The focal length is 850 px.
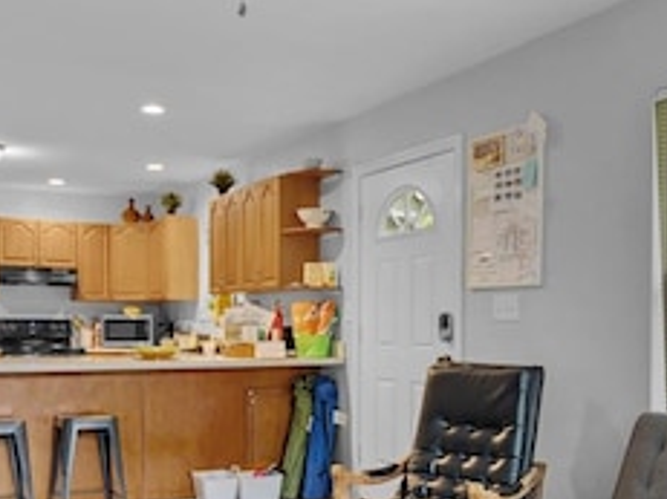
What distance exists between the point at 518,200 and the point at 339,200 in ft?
5.88

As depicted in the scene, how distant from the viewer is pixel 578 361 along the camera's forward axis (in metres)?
4.04

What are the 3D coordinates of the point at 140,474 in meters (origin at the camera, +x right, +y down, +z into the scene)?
(-1.22, 1.41, 5.13)

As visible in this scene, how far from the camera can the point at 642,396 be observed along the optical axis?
3.72 m

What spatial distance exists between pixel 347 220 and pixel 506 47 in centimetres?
172

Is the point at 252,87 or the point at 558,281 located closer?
the point at 558,281

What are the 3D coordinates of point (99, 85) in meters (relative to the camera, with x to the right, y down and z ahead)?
(-1.37, -0.95, 4.90)

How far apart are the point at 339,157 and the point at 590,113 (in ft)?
7.37

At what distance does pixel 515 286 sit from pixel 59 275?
527 cm

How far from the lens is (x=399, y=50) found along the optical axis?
4481mm

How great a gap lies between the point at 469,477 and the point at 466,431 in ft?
0.69

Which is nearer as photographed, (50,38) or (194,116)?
(50,38)

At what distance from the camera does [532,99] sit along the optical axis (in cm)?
439

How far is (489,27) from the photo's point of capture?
420 centimetres

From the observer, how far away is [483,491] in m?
3.25

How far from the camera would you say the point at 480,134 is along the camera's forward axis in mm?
4714

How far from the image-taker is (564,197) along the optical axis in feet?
13.7

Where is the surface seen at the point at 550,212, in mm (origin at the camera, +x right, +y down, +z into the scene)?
(1022, -167, 4254)

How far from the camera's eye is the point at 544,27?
4.22m

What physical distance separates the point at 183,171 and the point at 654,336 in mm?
4864

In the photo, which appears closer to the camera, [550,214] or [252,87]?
[550,214]
